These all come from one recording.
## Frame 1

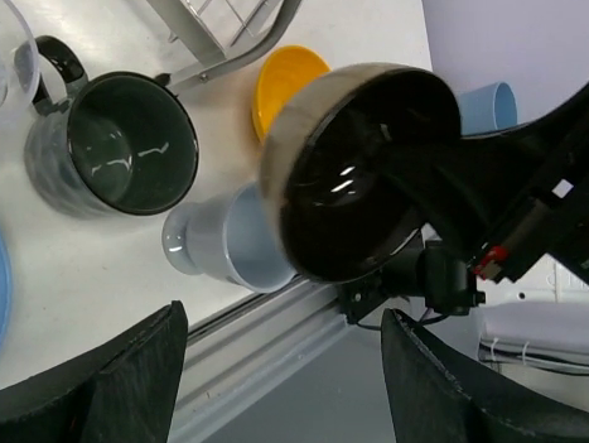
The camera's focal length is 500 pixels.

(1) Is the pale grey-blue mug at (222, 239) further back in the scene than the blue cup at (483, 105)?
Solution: no
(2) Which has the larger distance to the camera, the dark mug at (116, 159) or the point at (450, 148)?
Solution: dark mug at (116, 159)
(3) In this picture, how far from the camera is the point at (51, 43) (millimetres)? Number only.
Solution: 293
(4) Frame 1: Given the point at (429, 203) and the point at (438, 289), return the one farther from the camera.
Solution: point at (438, 289)
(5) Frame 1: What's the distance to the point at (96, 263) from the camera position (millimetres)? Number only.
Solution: 381
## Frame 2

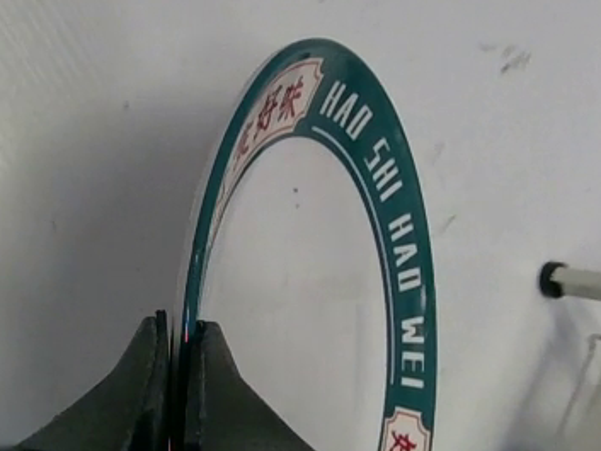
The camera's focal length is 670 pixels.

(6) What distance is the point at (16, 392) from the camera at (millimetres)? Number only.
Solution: 240
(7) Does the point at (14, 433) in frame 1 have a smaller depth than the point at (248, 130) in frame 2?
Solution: yes
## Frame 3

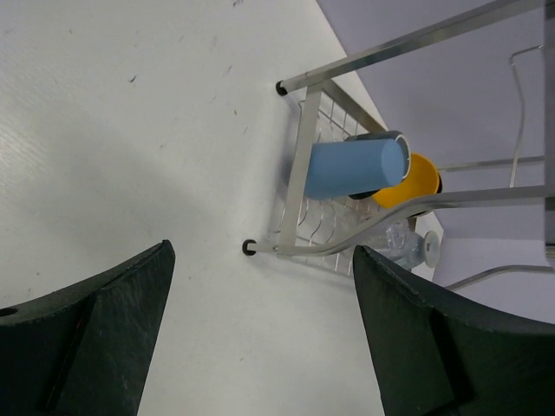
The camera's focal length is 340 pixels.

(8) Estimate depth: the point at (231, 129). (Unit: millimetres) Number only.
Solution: 472
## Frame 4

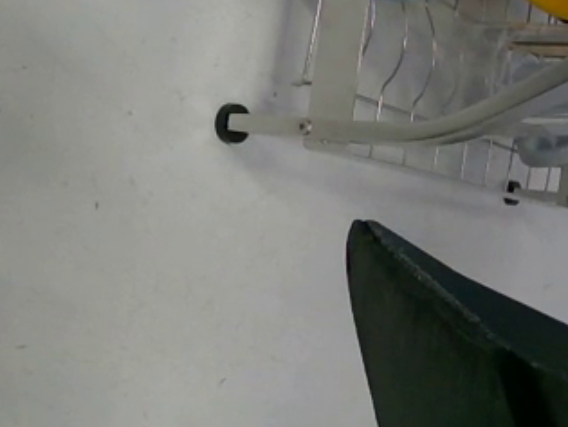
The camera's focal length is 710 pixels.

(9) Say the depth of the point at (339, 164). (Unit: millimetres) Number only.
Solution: 496
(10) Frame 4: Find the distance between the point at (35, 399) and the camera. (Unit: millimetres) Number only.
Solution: 342
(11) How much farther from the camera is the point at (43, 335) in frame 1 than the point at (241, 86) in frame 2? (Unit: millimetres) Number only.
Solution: 57
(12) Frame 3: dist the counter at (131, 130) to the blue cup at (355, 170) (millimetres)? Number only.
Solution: 271
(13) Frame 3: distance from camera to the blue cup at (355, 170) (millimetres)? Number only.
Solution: 433
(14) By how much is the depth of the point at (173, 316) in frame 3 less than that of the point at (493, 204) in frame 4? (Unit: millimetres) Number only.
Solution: 271
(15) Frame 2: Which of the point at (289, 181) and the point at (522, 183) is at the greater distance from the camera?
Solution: point at (522, 183)
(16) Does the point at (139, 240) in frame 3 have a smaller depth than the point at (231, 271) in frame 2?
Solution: no
